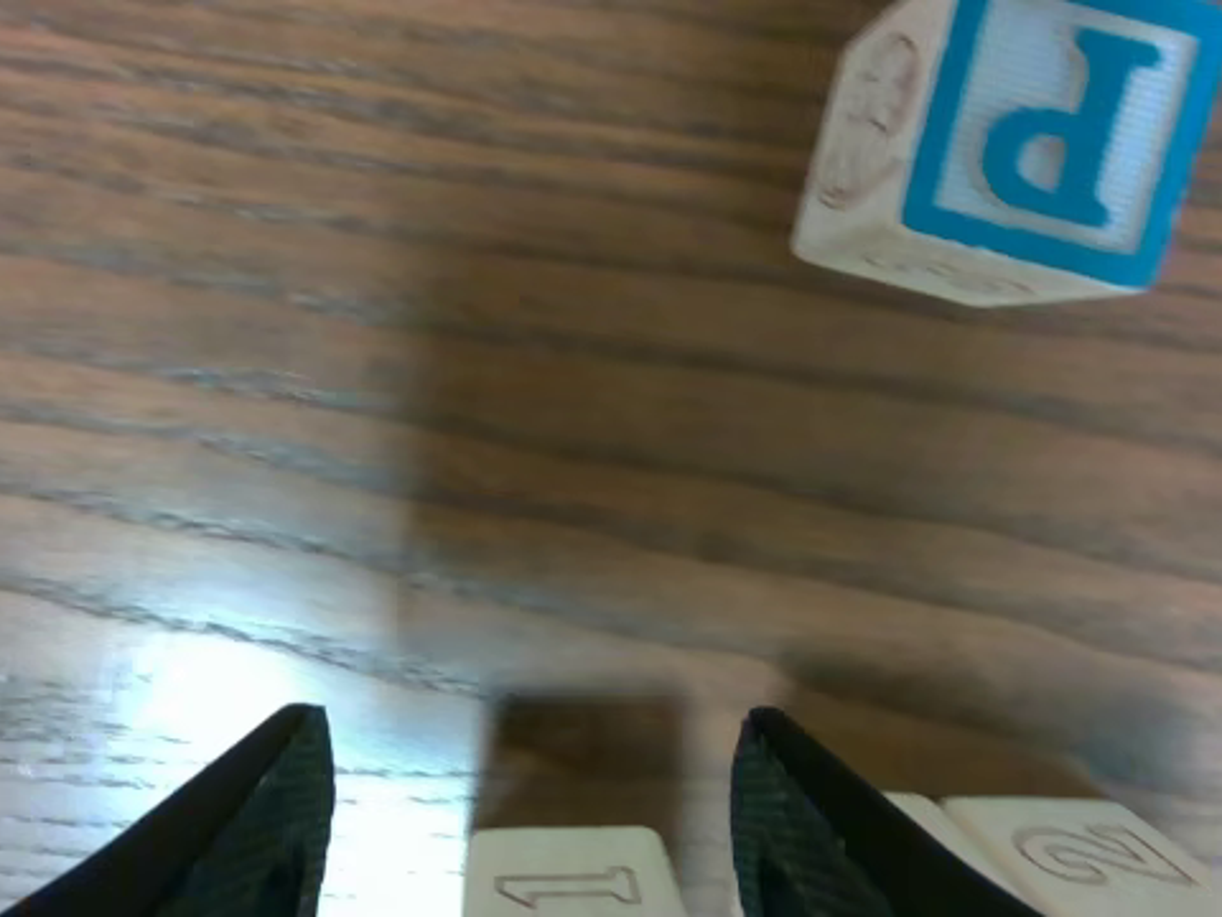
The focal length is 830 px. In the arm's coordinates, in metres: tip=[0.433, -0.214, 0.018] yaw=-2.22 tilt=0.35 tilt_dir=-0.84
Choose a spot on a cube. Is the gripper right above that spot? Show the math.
Cube: at (1019, 105)
Where the gripper would land: (507, 670)
Gap right in the picture ≈ 0.050 m
Gap up in the picture ≈ 0.070 m
Picture right, in the arm's axes = (cos(yaw), sin(yaw)) = (cos(-2.22), sin(-2.22)) = (-0.605, -0.797)
Picture up, in the arm's axes = (-sin(yaw), cos(yaw)) = (0.797, -0.605)
Move = gap right * picture right + gap up * picture up = 0.050 * (-0.605, -0.797) + 0.070 * (0.797, -0.605) = (0.026, -0.082) m
Target = tip + move = (0.433, -0.214) + (0.026, -0.082) = (0.459, -0.296) m
Length of the move = sqrt(0.026^2 + (-0.082)^2) = 0.086 m
Lined up (within 0.02 m)? 0.086 >= 0.02, so no
